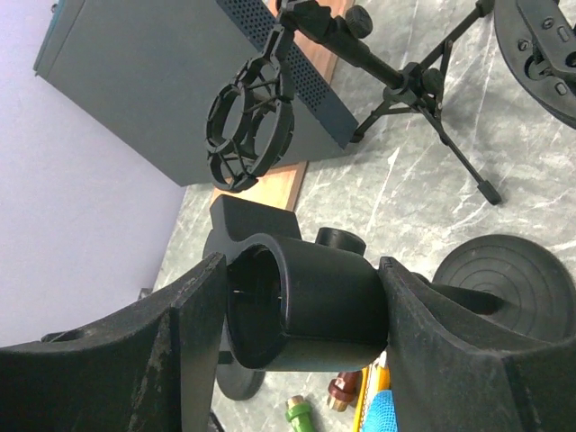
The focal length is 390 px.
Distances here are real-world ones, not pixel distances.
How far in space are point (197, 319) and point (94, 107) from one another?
63.6 cm

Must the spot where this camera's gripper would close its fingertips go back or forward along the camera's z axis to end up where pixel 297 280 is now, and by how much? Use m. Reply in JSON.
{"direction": "back", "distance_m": 0.038}

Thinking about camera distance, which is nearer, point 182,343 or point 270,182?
point 182,343

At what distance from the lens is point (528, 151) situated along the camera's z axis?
294mm

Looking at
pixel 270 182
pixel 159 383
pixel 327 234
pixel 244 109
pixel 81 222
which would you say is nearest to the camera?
pixel 159 383

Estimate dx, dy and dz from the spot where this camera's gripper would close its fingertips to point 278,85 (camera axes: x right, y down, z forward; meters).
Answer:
(-0.013, -0.102, 0.102)

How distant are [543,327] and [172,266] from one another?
68.8cm

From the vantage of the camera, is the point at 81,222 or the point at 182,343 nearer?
the point at 182,343

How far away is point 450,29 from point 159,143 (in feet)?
1.498

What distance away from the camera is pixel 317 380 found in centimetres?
42.6

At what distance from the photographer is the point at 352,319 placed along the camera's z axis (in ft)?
0.374

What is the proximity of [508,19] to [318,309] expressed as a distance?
4.95 inches

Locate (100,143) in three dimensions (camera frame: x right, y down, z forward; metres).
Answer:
(-0.348, -0.136, 0.759)

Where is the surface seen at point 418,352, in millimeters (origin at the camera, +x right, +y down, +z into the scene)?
(28, 29, 82)

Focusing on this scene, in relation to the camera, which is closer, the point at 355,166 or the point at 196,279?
the point at 196,279

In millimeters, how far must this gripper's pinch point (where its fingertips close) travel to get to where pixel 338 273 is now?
33

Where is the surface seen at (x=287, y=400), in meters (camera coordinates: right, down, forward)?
(0.000, 0.202, 0.428)

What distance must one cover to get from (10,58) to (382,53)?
59.2 cm

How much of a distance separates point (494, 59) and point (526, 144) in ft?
0.301

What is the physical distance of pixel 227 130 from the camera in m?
0.296

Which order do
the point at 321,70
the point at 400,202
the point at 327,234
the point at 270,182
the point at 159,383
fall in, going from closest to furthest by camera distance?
the point at 159,383
the point at 327,234
the point at 400,202
the point at 321,70
the point at 270,182

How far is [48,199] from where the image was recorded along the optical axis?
74.3cm

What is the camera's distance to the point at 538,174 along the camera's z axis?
285 mm

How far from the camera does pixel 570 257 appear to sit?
25.7cm

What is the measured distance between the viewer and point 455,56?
368mm

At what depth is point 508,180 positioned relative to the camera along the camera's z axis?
30.3cm

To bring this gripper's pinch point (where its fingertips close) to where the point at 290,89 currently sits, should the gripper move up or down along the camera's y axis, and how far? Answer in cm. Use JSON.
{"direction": "up", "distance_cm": 9.9}
